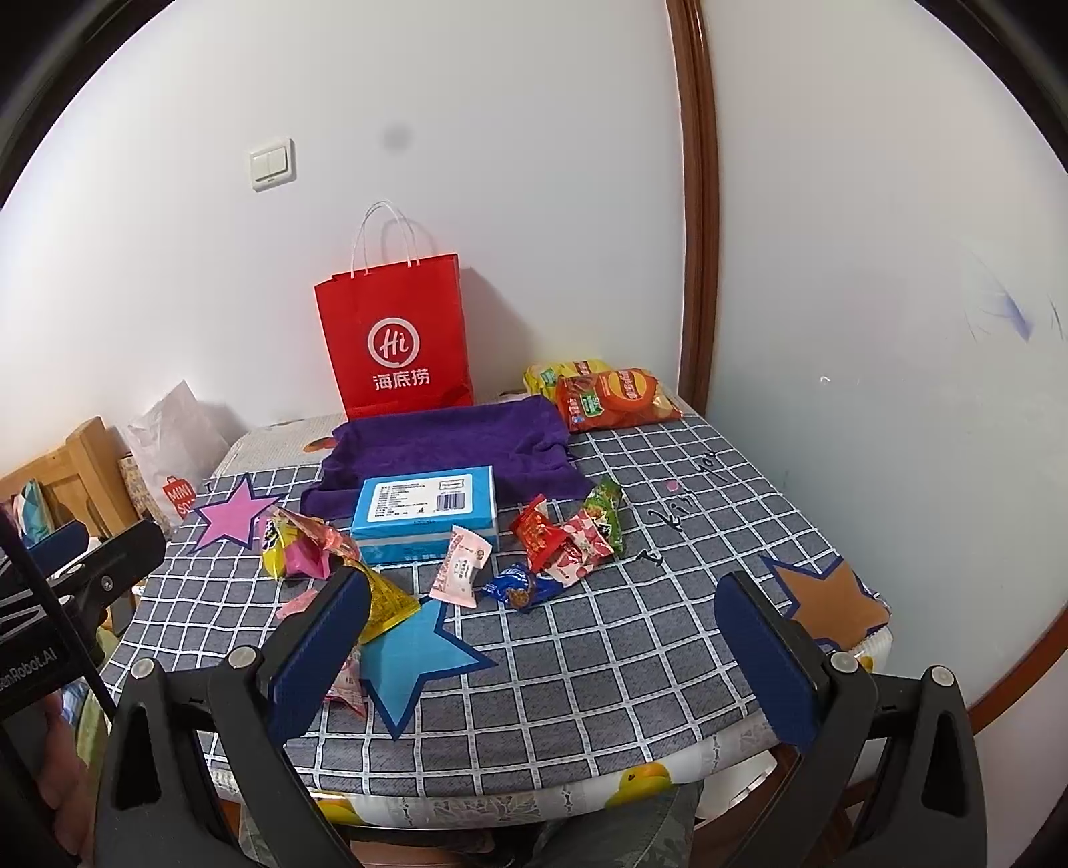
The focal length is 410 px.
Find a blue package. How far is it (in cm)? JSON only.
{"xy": [406, 517], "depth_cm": 40.7}
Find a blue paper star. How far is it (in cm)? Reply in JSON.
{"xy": [417, 652], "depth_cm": 32.7}
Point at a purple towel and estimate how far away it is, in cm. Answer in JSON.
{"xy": [520, 438], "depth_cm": 62.4}
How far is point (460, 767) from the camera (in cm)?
23.5
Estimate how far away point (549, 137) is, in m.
0.58
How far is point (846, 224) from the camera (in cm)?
38.1
